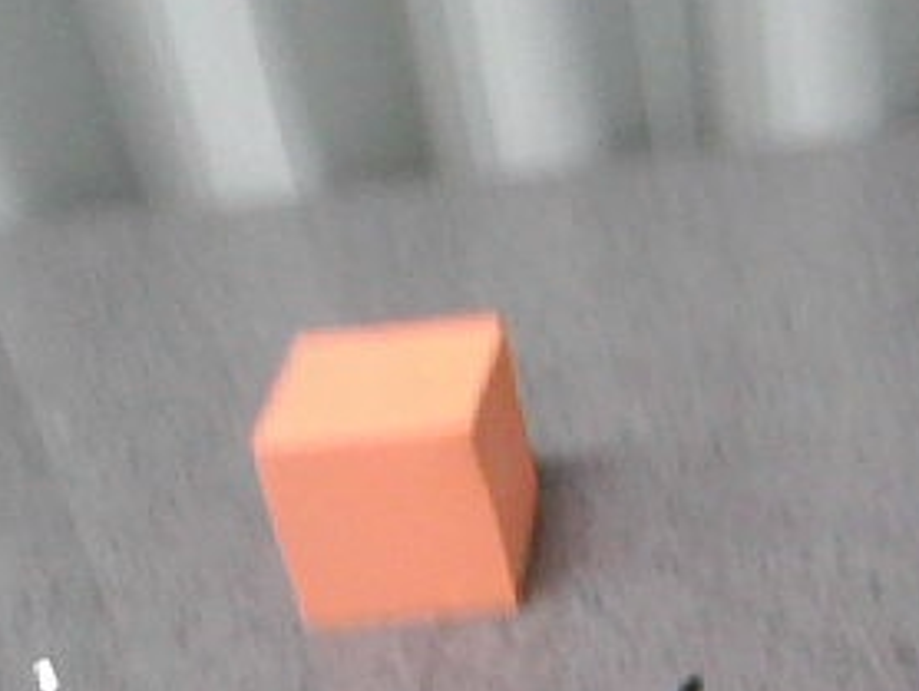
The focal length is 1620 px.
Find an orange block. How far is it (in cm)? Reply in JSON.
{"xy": [398, 467], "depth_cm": 42.4}
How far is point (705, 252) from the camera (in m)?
0.628
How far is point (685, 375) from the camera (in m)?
0.549
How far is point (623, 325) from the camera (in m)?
0.585
